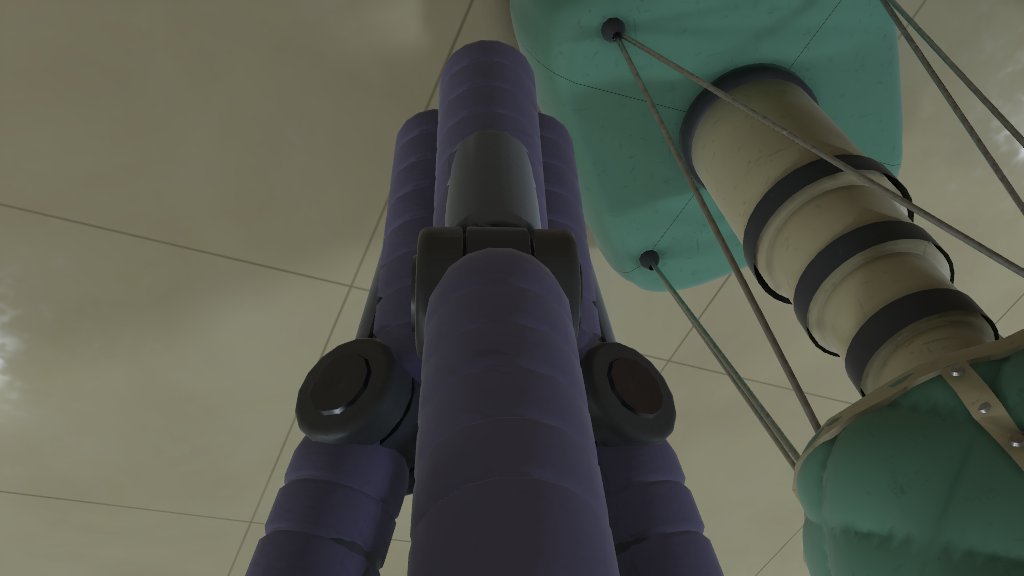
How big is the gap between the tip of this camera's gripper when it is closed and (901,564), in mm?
482

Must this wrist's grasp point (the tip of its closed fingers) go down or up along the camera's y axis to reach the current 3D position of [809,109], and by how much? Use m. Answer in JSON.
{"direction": "up", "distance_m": 0.181}

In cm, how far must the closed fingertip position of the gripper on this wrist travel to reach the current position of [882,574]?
48.5

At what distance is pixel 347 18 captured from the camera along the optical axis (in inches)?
45.09

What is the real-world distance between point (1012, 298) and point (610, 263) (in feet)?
3.042

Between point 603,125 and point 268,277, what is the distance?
1.968 feet

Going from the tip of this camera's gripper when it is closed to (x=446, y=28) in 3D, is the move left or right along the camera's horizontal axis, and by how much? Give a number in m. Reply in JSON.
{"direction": "left", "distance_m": 0.083}

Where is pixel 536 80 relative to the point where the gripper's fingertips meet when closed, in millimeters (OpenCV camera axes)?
(34, -239, 973)

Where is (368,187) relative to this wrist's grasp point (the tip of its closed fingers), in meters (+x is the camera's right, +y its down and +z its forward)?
(-0.207, -0.130, 1.178)

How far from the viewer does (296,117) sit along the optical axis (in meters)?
1.219

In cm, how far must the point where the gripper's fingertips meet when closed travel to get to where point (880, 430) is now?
50.9

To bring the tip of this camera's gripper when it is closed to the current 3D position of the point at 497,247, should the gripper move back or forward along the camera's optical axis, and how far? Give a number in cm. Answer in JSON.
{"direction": "back", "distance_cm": 4.3}

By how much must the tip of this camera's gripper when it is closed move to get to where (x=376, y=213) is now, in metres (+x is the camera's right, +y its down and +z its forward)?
(-0.200, -0.094, 1.209)

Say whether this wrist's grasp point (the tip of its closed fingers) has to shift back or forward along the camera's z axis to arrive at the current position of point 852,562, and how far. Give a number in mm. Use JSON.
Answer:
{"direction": "forward", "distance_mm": 412}

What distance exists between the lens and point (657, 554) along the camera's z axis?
0.309ft

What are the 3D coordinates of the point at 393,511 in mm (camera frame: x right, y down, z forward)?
(-13, 25, 101)

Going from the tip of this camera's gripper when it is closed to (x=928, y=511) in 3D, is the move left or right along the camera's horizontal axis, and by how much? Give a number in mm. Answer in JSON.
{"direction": "right", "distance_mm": 248}

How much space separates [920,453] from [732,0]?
63.2 cm

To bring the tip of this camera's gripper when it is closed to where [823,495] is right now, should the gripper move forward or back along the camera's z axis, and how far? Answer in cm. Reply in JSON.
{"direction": "forward", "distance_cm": 45.9}

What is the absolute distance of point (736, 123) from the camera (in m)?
1.006
